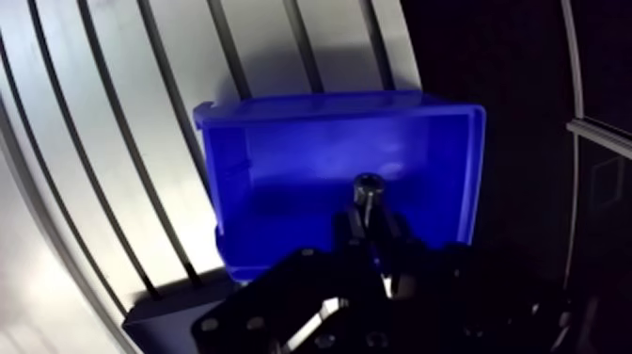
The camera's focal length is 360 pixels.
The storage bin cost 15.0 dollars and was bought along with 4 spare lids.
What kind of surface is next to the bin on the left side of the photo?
a silvery surface with dark stripes
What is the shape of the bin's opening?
roughly rectangular
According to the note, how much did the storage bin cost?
The storage bin cost 15.0 dollars.
So which is further, the blue bin at [281, 155] or the surface at [463, 48]?
The surface at [463, 48] is more distant.
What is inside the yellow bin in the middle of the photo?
The bin in the middle is blue, not yellow.
